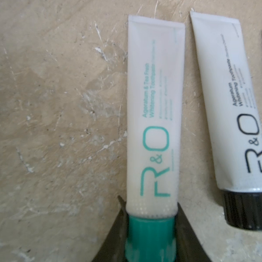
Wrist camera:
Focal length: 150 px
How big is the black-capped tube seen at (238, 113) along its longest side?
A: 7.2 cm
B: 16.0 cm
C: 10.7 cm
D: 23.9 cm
B
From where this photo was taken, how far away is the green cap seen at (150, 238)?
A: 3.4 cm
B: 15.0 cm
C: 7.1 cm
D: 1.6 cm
C
